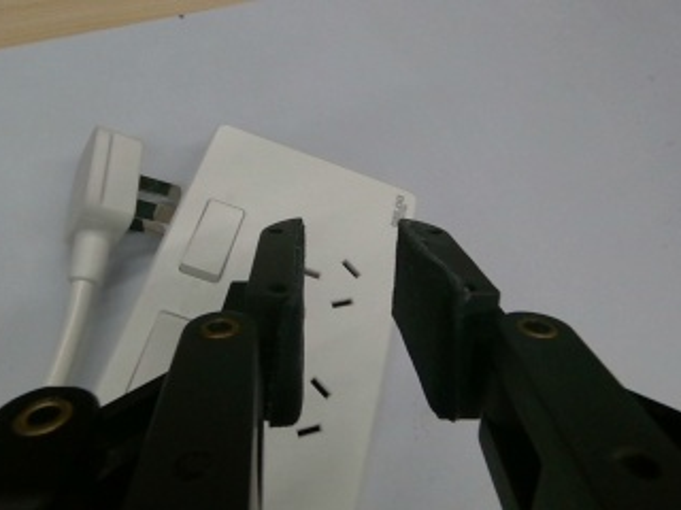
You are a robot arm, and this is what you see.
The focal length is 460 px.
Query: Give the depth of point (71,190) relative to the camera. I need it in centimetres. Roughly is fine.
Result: 18 centimeters.
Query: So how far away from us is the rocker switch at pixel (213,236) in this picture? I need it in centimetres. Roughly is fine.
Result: Depth: 16 centimeters.
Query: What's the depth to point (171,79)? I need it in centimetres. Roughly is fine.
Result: It's roughly 21 centimeters from the lens.
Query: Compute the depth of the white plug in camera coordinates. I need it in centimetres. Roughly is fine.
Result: 15 centimeters or so.
